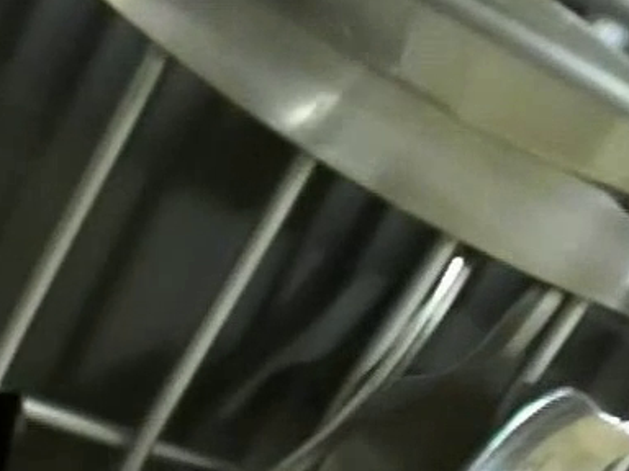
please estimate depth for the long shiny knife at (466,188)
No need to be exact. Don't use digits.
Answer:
nineteen centimetres
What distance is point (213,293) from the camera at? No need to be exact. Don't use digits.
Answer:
twenty-two centimetres
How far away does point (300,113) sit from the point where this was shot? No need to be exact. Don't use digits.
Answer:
eighteen centimetres
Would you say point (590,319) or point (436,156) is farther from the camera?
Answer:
point (590,319)
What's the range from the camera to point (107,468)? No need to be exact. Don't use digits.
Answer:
twenty-one centimetres
